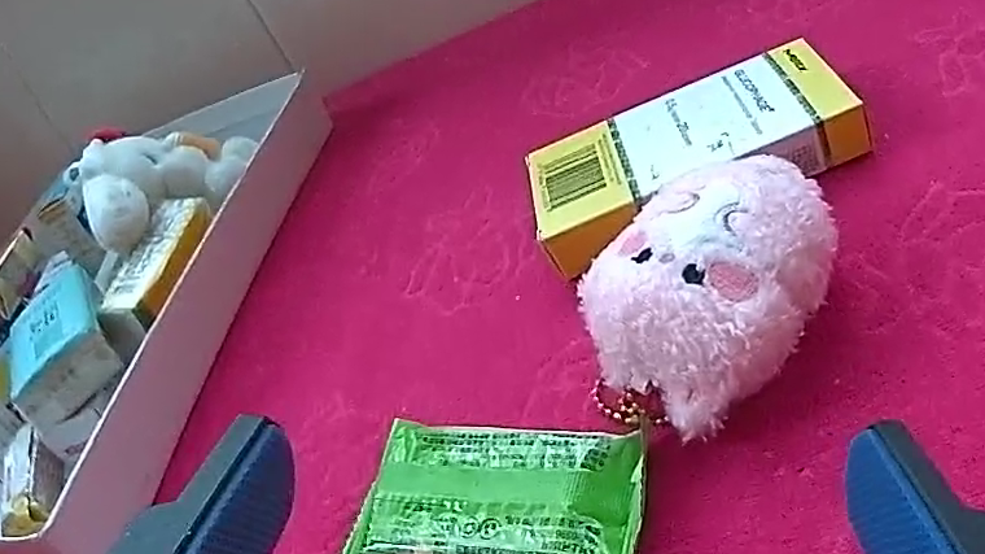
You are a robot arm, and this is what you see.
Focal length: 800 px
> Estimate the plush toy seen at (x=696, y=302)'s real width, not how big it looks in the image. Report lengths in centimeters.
Close to 7.5 centimeters.
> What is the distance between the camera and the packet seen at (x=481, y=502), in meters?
About 0.205 meters from the camera.
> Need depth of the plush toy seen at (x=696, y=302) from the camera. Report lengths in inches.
It's about 7.5 inches away.
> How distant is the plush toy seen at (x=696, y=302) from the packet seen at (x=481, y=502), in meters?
Roughly 0.079 meters.
